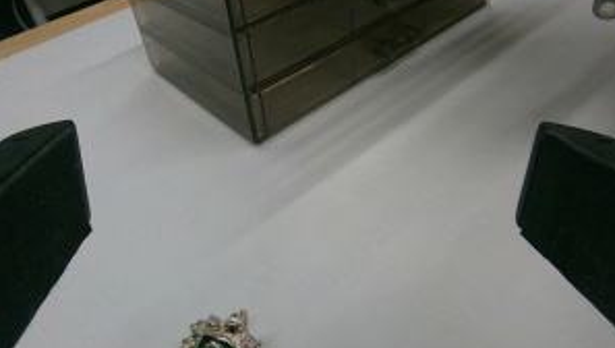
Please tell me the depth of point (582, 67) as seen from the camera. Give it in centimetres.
29.7 cm.
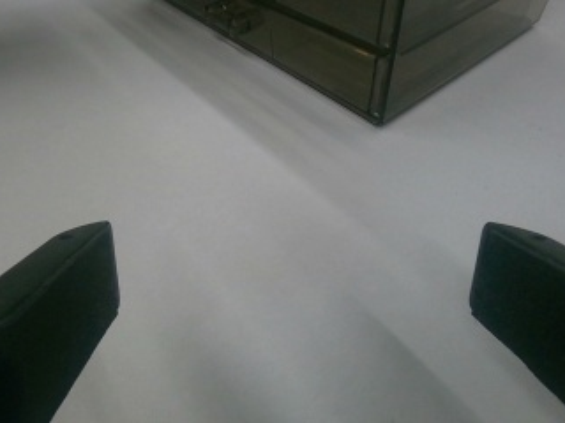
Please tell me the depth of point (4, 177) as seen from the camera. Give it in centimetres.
17.5 cm.
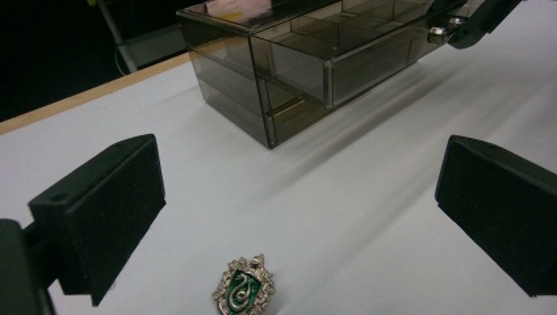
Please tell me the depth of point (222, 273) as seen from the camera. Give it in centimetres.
18.1 cm.
